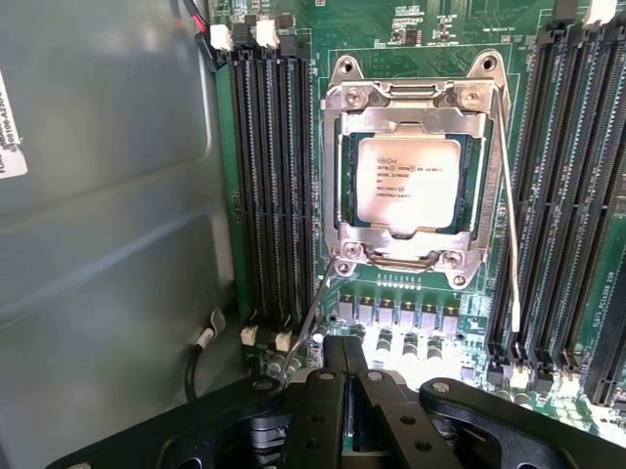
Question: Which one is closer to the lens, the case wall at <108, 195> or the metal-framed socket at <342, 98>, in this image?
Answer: the case wall

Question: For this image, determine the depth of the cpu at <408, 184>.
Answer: approx. 17 cm

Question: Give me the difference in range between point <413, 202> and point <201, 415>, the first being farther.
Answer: approx. 8 cm

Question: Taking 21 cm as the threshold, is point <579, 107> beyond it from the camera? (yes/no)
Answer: no

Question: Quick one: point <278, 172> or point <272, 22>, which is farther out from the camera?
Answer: point <278, 172>

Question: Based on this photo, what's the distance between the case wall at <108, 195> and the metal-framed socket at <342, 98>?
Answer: approx. 10 cm

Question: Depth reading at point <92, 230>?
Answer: approx. 13 cm

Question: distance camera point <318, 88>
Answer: approx. 17 cm

